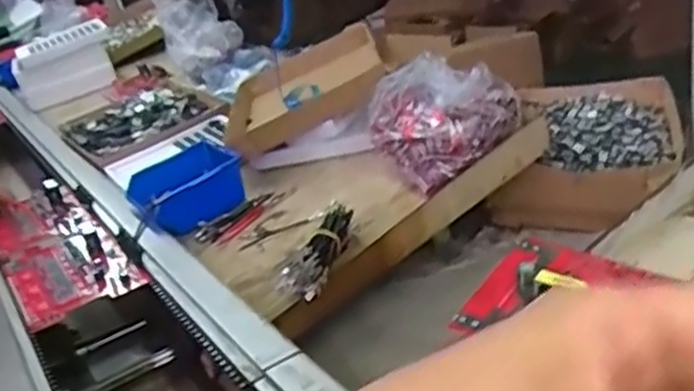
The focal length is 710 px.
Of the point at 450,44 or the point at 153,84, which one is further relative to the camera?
the point at 450,44

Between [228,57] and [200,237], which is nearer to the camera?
[200,237]

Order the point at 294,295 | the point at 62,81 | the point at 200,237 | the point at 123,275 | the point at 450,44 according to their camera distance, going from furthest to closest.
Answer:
the point at 450,44 > the point at 62,81 > the point at 200,237 > the point at 123,275 > the point at 294,295

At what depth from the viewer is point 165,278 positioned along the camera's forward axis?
2.479 ft

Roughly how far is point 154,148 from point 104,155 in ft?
0.31

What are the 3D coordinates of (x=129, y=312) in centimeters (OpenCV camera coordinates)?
(-24.2, 13.1, 79.5)

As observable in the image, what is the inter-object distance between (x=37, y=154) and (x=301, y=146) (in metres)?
1.07

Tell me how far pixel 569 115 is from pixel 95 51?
1.14m

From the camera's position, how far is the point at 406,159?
0.82 metres

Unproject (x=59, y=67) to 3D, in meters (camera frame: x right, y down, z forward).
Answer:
(-0.639, -0.285, 1.588)

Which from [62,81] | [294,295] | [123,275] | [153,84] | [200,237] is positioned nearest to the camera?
[294,295]

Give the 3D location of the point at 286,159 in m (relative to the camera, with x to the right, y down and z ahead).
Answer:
(-0.081, -0.048, 0.951)

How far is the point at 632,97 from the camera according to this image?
3.366 feet

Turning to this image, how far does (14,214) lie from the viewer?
1055 millimetres

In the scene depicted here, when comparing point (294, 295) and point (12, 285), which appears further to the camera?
point (12, 285)

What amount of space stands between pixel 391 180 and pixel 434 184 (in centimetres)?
7.2

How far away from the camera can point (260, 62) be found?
4.301 ft

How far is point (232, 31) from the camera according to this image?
57.43 inches

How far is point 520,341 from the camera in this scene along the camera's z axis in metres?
0.18

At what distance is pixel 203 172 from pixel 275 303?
0.785 ft

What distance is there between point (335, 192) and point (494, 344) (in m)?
0.67

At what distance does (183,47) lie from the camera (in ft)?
4.79

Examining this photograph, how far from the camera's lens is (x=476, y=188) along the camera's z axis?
31.10 inches
